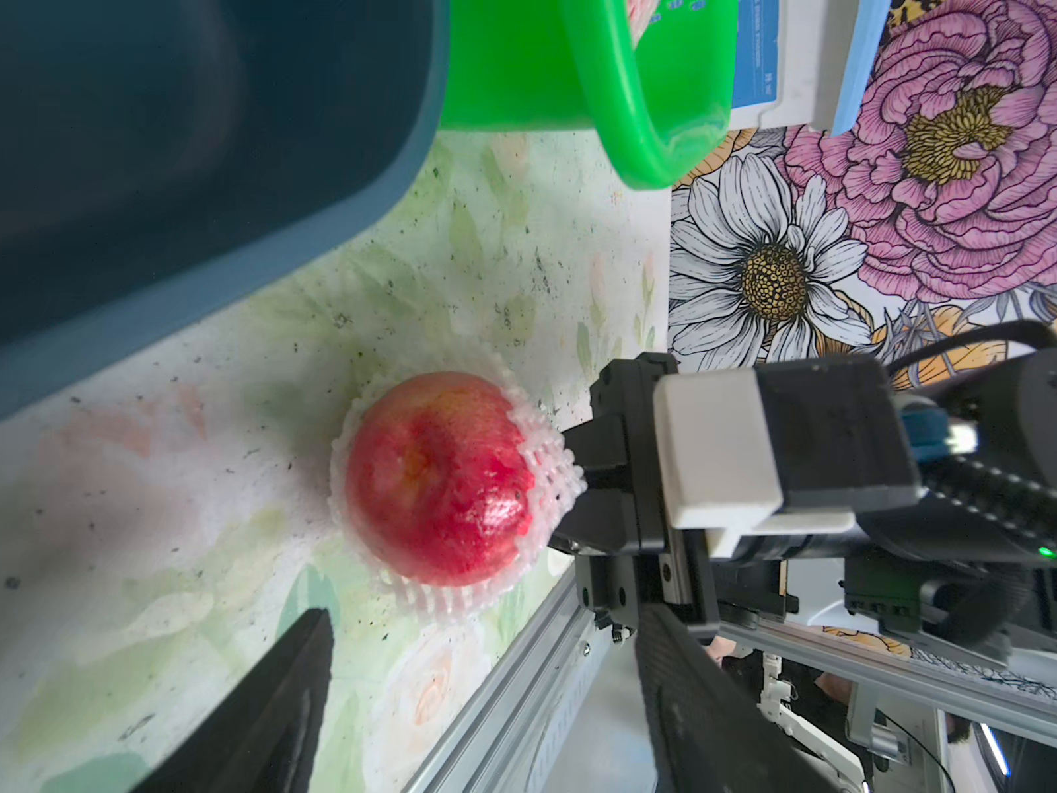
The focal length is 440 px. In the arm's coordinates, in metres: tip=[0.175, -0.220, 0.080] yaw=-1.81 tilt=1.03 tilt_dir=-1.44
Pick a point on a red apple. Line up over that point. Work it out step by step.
Red apple: at (440, 481)
Spot straight below the gripper: (281, 537)
Gap right in the image: about 0.017 m
Gap up in the image: about 0.022 m
Image right, in the arm's axes = (cos(yaw), sin(yaw)) = (cos(-1.81), sin(-1.81)) = (-0.237, -0.972)
Image up, in the arm's axes = (-sin(yaw), cos(yaw)) = (0.972, -0.237)
Move = gap right * image right + gap up * image up = 0.017 * (-0.237, -0.972) + 0.022 * (0.972, -0.237) = (0.017, -0.022) m
Goal = tip + move = (0.175, -0.220) + (0.017, -0.022) = (0.192, -0.242) m
Distance to move = sqrt(0.017^2 + (-0.022)^2) = 0.028 m
Already lined up (within 0.02 m)? 0.028 >= 0.02, so no
